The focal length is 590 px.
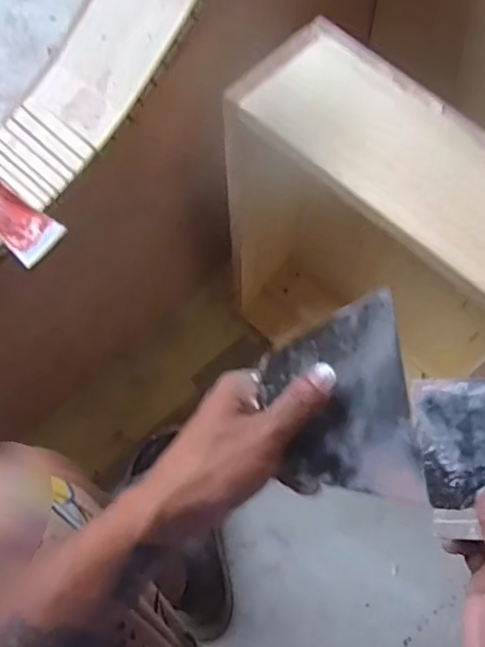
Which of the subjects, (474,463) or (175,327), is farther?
(175,327)

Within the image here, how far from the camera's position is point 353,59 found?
59.1 cm

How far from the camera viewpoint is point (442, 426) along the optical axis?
1.132 feet

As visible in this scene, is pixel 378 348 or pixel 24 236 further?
pixel 24 236

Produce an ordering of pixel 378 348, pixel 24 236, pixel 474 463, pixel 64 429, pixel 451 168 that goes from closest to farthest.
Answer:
pixel 474 463 → pixel 378 348 → pixel 451 168 → pixel 24 236 → pixel 64 429

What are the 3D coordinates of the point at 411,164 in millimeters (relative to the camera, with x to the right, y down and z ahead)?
(155, -141, 537)

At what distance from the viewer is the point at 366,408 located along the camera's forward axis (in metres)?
0.38

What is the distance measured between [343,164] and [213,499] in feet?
1.11

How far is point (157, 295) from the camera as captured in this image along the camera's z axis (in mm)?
886

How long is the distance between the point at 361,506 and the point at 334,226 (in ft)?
1.39

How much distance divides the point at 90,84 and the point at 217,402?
1.395ft

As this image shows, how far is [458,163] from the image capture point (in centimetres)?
53.1

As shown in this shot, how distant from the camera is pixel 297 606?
0.78 meters

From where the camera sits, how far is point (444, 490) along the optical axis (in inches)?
13.50

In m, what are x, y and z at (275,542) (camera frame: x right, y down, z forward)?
(0.048, 0.315, 0.809)

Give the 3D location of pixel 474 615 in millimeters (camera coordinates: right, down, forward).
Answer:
(144, 182, 337)

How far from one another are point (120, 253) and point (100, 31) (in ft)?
0.85

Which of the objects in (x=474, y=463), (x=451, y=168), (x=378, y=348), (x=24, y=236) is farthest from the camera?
(x=24, y=236)

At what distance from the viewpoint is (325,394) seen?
36.1cm

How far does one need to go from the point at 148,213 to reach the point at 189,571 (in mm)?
455

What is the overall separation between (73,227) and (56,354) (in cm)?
18.9

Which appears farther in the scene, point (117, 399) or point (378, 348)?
point (117, 399)

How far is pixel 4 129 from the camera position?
0.67 meters
